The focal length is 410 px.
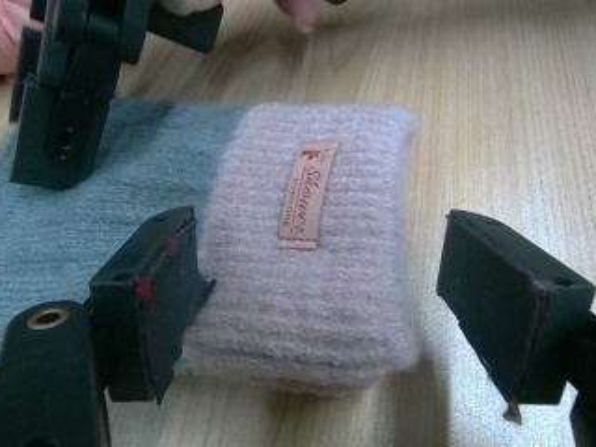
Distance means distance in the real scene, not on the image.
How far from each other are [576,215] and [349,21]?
13.5 cm

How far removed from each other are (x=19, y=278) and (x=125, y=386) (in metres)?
0.070

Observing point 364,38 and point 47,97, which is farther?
point 364,38

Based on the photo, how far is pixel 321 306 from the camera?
109 millimetres

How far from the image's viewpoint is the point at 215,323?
96mm

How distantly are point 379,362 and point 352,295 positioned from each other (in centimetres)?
1.8

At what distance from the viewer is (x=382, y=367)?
106 mm

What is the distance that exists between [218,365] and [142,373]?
0.147 ft

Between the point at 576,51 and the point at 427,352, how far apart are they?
14.7cm

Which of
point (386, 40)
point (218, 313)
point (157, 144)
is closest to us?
point (218, 313)

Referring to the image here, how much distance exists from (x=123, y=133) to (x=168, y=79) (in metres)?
0.040

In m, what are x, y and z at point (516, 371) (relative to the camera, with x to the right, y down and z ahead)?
(0.039, 0.026, 0.073)

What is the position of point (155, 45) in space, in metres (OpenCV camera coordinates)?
(-0.074, -0.092, 0.206)

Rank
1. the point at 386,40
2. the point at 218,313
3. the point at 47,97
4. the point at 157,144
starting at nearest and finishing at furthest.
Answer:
the point at 218,313, the point at 47,97, the point at 157,144, the point at 386,40

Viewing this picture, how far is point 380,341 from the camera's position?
4.12 inches

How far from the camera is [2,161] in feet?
0.515

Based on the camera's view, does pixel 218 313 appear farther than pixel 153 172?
No

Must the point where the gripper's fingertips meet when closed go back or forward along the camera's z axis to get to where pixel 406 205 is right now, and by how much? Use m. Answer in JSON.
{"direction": "forward", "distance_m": 0.024}

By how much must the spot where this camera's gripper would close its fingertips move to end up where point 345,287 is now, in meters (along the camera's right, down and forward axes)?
(0.008, 0.010, -0.002)

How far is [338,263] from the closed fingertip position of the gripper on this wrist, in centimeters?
0.7

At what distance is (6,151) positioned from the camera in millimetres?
160

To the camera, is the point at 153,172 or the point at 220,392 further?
the point at 153,172

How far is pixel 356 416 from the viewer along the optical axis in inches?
4.13

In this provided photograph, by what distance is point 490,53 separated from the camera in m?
0.176

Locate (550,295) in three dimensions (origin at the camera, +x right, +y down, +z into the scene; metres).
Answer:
(0.040, 0.012, 0.066)

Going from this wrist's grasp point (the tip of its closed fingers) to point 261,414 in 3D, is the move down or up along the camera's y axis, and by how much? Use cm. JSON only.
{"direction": "down", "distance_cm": 4.3}

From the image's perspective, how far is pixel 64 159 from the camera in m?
0.138
